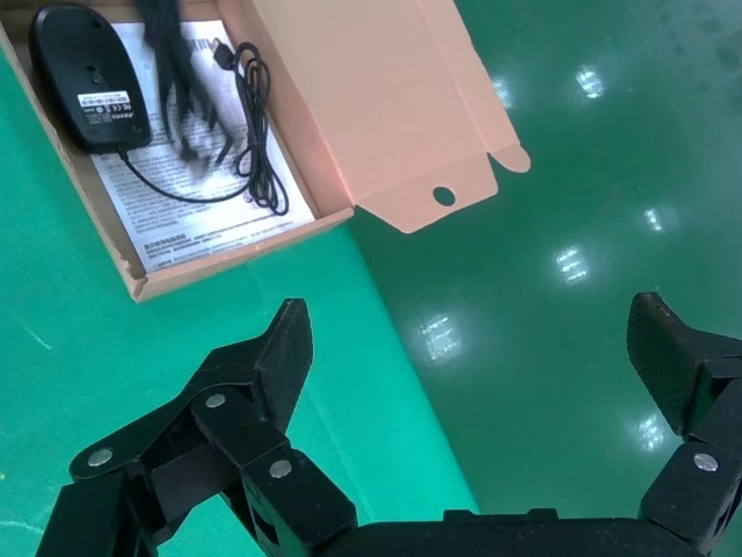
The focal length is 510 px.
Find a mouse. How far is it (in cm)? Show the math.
Pixel: (84, 66)
Edges: (48, 97), (129, 59)
Span in pixels = √((129 − 48)² + (97 − 59)²) = 89 px
Actual span ≈ 6.2 cm
Depth = focal length × actual span ÷ span in pixels = 510 × 6.2 ÷ 89 = 35.5 cm
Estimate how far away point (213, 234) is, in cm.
40.9
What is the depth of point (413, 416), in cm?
48.9
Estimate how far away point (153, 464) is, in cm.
9.0
